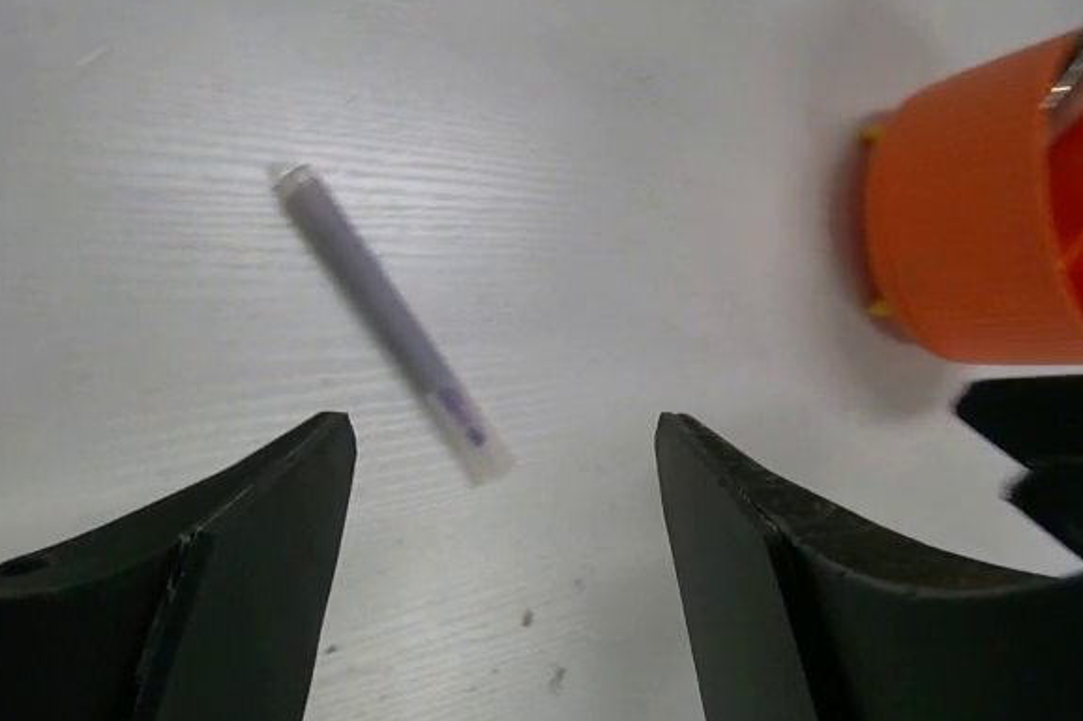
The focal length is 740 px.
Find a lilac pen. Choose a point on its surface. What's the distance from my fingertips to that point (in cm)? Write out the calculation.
Where the fingertips would meet: pixel (502, 427), depth ≈ 14.9 cm
Lilac pen: pixel (304, 191), depth ≈ 22.6 cm
Forward = object depth - fingertip depth = 22.6 - 14.9 = 7.7 cm
Right of the fingertips ≈ -6.4 cm
Down from the fingertips ≈ -6.4 cm
Straight-line distance = √(forward² + right² + down²) = √(7.7² + (-6.4)² + (-6.4)²) = 11.9 cm
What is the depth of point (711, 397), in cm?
31.2
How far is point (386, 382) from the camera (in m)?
0.237
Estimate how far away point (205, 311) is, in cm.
21.0
